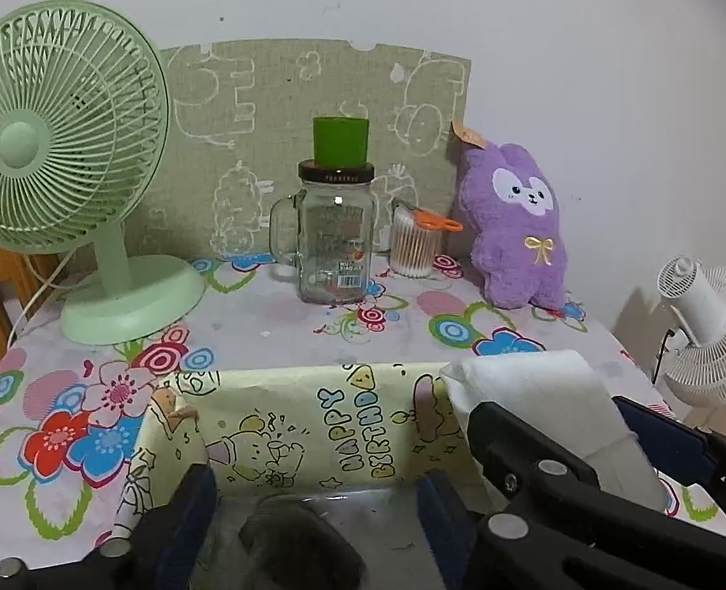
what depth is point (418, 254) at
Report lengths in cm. roughly 46.3 centimeters
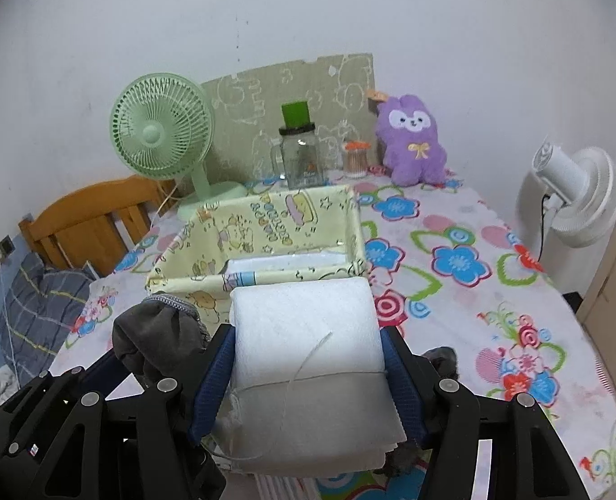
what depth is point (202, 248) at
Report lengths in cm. roughly 32.1 centimeters
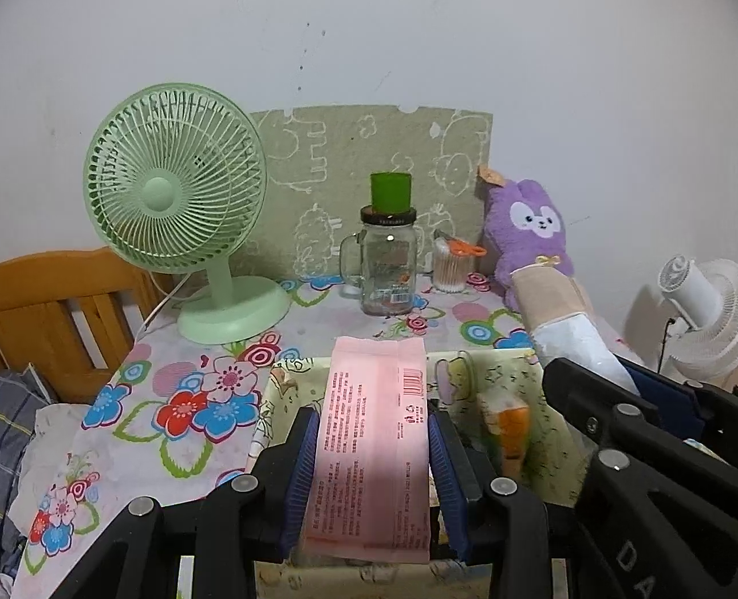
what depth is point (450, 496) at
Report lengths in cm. roughly 7.8 centimeters
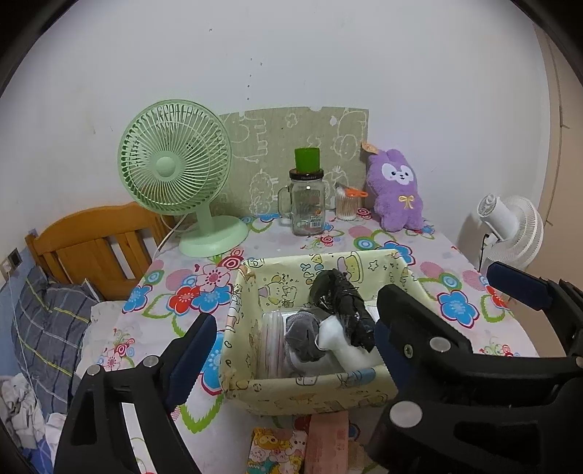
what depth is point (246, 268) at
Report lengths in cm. roughly 25.3 centimeters
